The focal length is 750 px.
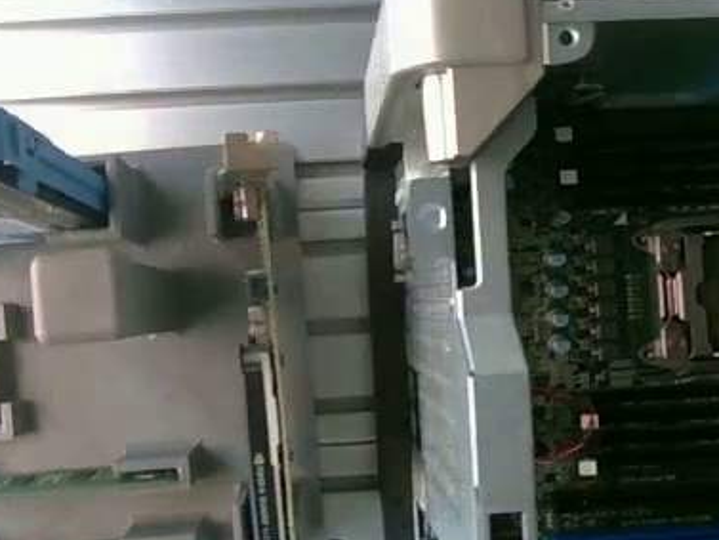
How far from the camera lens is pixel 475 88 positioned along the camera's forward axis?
8.65 inches

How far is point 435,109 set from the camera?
8.83 inches

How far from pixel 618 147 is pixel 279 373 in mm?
200

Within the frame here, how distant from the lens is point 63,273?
9.13 inches

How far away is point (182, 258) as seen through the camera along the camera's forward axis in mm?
370

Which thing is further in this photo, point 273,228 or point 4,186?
point 273,228

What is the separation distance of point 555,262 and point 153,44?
0.23 m

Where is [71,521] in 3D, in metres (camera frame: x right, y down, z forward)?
(-0.141, 0.124, 0.360)

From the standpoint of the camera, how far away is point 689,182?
37.1 cm

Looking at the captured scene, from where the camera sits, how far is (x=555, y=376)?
36.5 cm

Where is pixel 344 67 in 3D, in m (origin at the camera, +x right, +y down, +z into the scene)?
(-0.008, -0.104, 0.388)

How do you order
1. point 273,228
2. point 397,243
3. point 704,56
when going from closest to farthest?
point 704,56, point 397,243, point 273,228

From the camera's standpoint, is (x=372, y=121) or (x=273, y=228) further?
(x=273, y=228)

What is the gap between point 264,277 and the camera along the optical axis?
0.30 metres

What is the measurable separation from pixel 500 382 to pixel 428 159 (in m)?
0.07

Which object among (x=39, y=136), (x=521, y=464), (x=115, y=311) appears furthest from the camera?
(x=39, y=136)

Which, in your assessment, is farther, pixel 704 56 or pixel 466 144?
pixel 704 56

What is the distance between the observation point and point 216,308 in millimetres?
369

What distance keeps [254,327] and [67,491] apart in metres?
0.14

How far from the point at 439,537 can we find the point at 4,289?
0.785ft

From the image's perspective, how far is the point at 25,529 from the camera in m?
0.36

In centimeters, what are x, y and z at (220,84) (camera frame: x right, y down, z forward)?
(-7.1, -9.4, 38.4)

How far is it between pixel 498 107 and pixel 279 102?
18.8 centimetres
